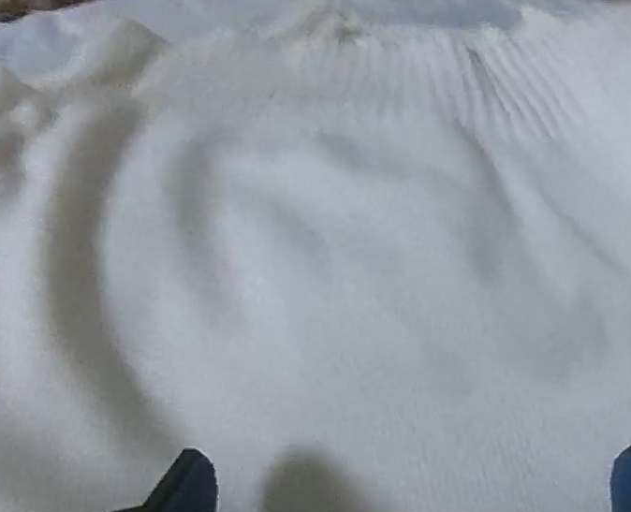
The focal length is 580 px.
Input: What's the distance from my viewpoint to point 314,240? Report lengths in inches. Tell me briefly.
Output: Maybe 7.0 inches.
Input: Is point 266,475 less than 11 inches away from where the picture was taken?
Output: yes
Input: What's the range from the camera to point 190,332? Report lengths in inches. Tell me briefly.
Output: Depth: 6.1 inches.
